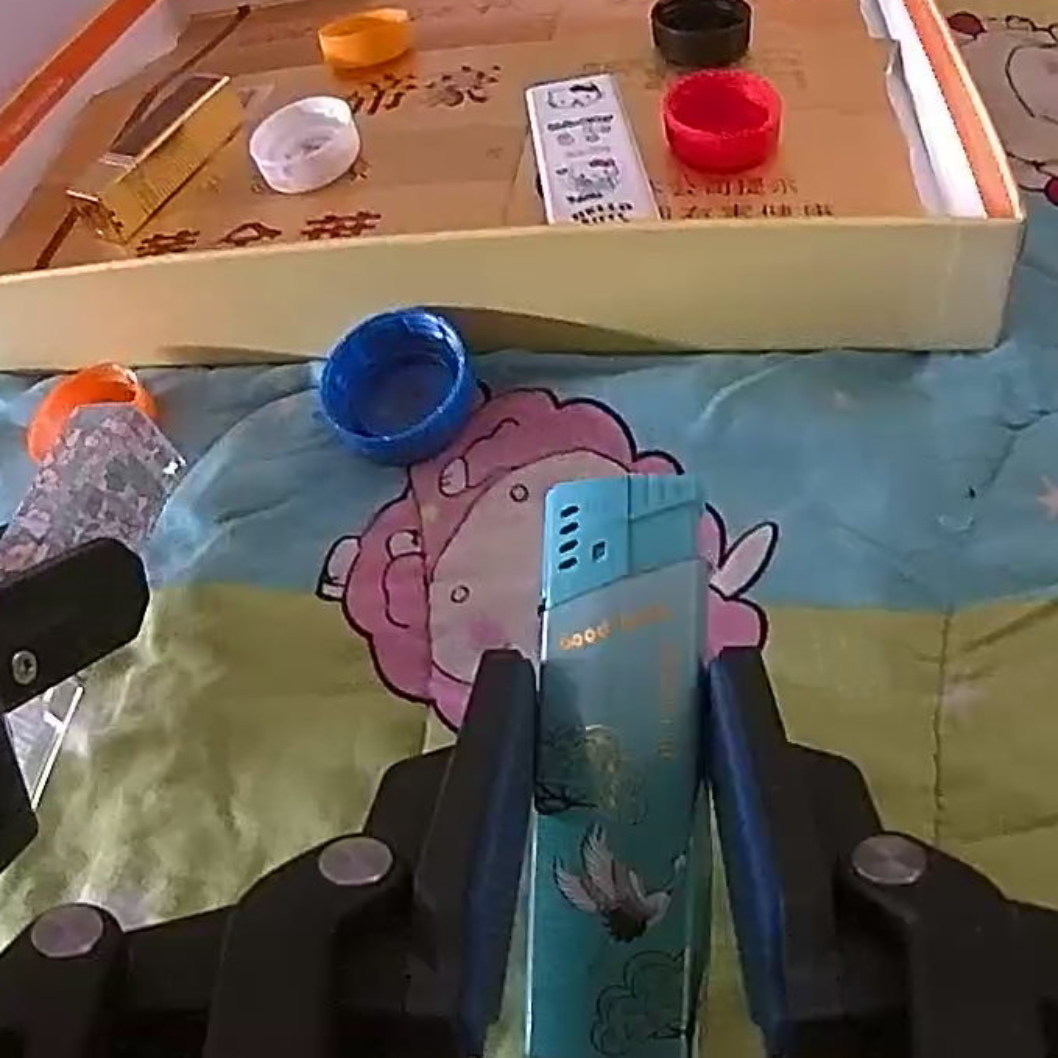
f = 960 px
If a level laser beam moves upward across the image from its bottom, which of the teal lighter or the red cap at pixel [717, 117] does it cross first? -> The teal lighter.
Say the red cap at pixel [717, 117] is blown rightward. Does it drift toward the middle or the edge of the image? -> The edge.
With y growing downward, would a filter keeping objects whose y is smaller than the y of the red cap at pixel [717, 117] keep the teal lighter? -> No.
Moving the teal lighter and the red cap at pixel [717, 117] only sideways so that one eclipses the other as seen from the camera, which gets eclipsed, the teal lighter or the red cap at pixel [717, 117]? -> The red cap.
